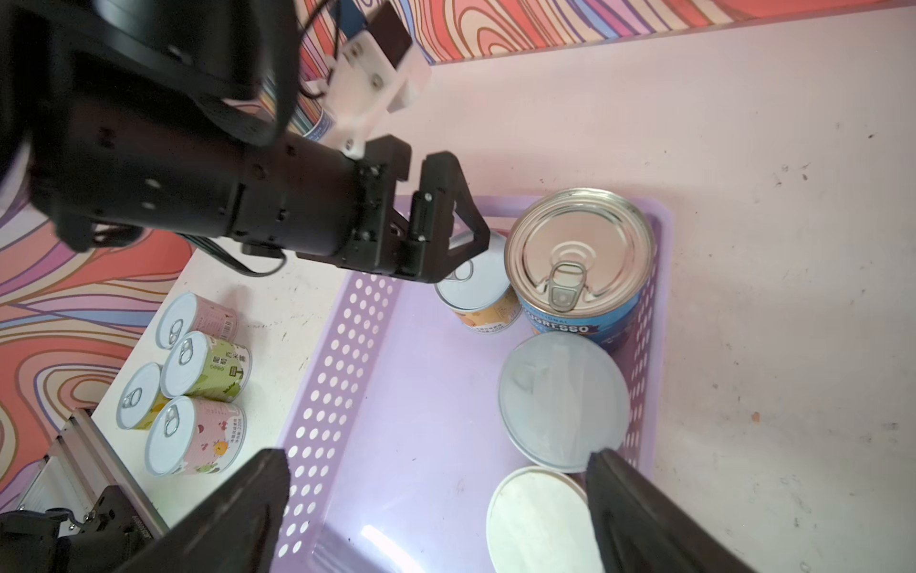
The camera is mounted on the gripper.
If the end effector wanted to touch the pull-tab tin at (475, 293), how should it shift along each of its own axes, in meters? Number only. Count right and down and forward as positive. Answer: (0.026, 0.039, 0.179)
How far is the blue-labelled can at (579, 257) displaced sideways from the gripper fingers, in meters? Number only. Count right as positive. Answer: 0.085
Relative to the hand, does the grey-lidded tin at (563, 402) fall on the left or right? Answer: right
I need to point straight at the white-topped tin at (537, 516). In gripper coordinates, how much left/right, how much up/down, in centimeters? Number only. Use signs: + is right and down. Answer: (5.5, 10.9)
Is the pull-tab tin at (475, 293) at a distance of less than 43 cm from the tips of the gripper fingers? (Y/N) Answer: Y
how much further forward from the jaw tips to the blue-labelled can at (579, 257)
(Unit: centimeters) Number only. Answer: 12.6
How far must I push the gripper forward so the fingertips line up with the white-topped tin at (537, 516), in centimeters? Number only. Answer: 5.0
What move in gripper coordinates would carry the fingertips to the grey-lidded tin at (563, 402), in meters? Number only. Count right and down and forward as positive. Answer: (0.072, 0.057, 0.082)
